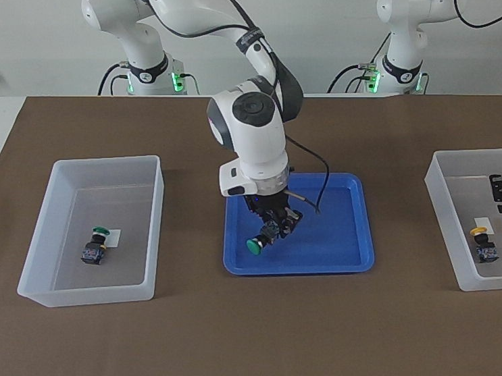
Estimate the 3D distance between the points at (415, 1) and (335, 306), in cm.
81.7
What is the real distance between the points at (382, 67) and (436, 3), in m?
0.283
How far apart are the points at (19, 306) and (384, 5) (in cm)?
114.2
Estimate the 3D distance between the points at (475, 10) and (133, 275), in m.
1.702
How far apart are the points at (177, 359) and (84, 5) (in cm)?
89.1
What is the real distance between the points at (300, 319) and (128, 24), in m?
0.879
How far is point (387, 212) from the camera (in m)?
1.016
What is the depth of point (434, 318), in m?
0.866
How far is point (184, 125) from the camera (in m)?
1.170
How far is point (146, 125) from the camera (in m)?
1.171
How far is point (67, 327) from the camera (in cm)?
84.1
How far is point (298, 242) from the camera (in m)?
0.962
